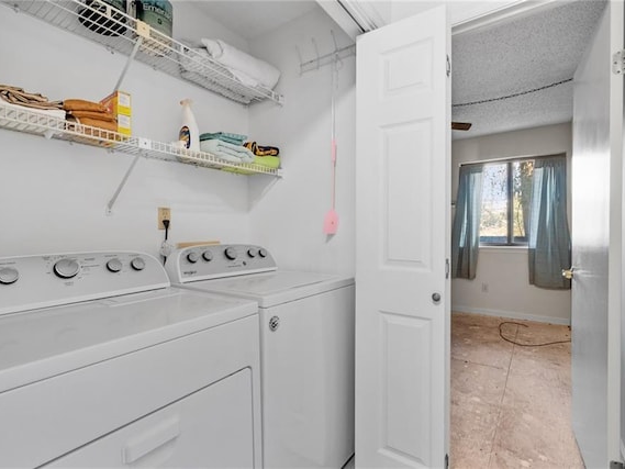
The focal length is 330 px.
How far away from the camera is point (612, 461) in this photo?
1.16 metres

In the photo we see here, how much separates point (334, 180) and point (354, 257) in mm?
442

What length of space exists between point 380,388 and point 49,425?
1.26 metres

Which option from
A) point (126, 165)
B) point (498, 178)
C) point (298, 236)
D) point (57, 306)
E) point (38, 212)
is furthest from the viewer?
point (498, 178)

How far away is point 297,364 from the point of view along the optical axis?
131 cm

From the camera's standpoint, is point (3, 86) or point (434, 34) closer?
point (3, 86)

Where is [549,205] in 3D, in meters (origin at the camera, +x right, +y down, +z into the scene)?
(2.95, -0.36, 4.24)

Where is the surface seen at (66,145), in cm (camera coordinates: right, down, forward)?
(-102, -37, 135)

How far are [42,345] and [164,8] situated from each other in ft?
4.72

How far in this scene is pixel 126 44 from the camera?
151 cm

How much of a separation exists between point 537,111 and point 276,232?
3.33m

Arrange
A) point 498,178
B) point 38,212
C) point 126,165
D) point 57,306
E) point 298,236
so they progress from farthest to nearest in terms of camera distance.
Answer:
point 498,178 > point 298,236 > point 126,165 > point 38,212 > point 57,306

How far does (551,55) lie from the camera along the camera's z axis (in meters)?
2.40

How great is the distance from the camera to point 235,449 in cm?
104

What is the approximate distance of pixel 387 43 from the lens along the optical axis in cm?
147

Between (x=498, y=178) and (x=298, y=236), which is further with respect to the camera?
(x=498, y=178)

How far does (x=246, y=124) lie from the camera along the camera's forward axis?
2210mm

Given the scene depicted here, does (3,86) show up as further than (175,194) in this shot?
No

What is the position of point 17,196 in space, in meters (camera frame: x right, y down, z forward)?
(-1.11, -0.14, 1.23)

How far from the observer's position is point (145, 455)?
2.63ft

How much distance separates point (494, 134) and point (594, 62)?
332 centimetres

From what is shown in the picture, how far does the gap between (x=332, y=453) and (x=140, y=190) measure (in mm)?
1546

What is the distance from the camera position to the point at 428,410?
56.0 inches
